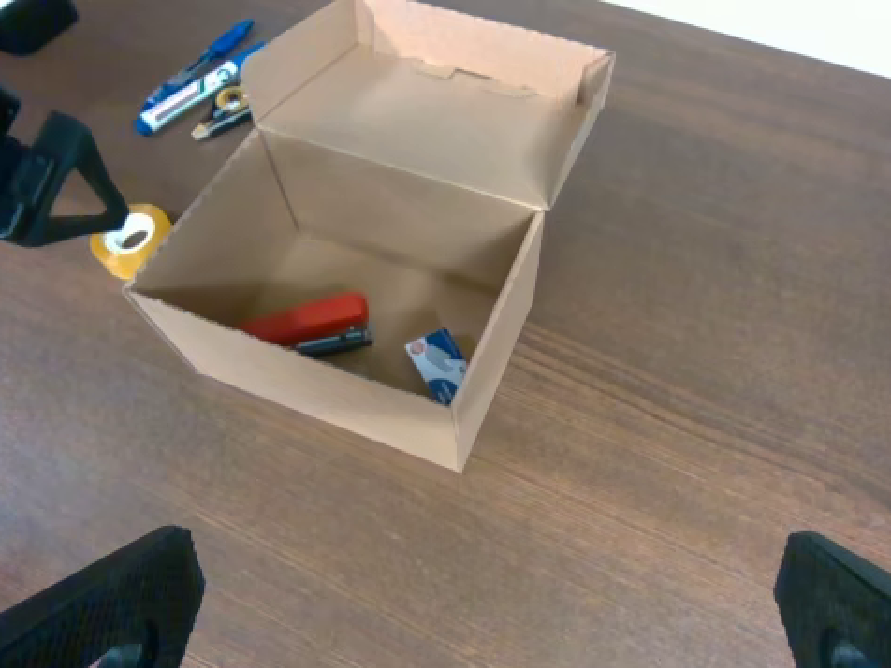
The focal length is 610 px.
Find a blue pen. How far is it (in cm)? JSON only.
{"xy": [223, 45], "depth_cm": 56.0}
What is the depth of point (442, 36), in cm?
43.6
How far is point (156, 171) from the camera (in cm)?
49.5
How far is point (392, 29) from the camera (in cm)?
44.3
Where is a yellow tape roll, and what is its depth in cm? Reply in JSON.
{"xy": [124, 246], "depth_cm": 44.5}
